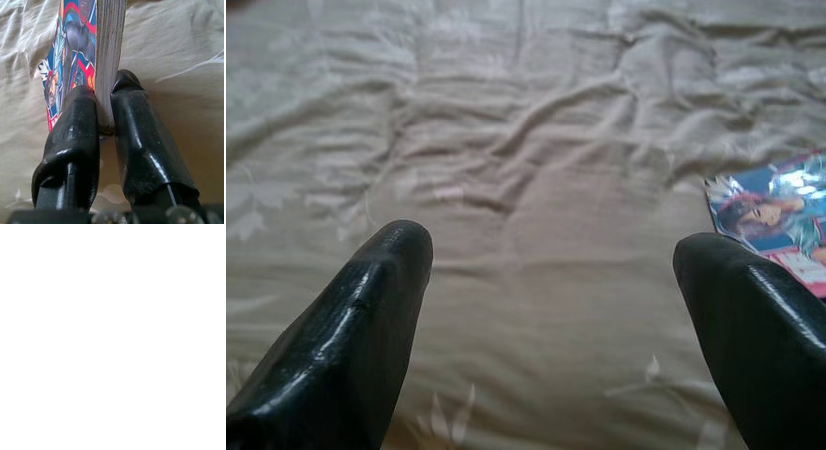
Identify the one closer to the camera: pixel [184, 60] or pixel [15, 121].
Pixel [184, 60].
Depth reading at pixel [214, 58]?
18.3 cm.
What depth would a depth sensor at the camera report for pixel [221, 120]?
17.5 cm.
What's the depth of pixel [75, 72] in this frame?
14.9 cm.
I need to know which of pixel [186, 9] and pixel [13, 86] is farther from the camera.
Pixel [13, 86].
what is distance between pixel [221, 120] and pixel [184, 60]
6.9 cm.
